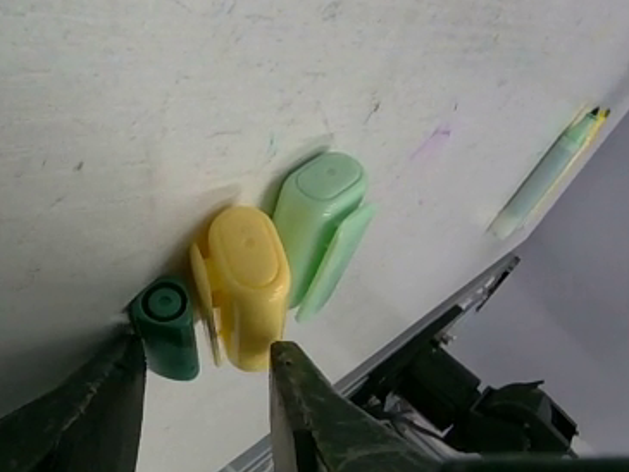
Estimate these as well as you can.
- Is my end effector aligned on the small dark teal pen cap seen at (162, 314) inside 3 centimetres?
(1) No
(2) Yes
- 2
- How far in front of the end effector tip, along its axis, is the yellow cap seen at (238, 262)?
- 0.5 centimetres
